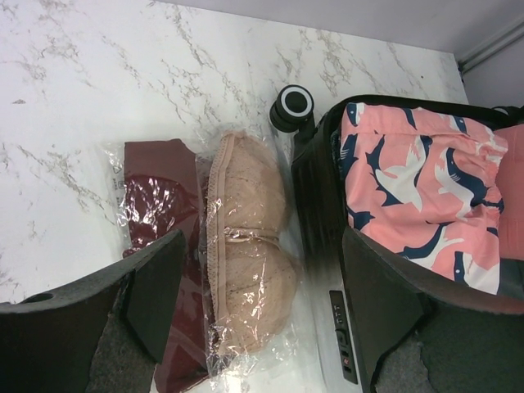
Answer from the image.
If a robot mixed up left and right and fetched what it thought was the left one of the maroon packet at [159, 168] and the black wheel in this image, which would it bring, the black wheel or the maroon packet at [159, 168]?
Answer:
The black wheel.
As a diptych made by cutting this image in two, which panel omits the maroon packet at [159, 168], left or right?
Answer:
Right.
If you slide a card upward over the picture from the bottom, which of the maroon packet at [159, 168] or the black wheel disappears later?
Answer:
The black wheel.
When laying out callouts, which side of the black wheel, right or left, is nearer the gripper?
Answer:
Left.
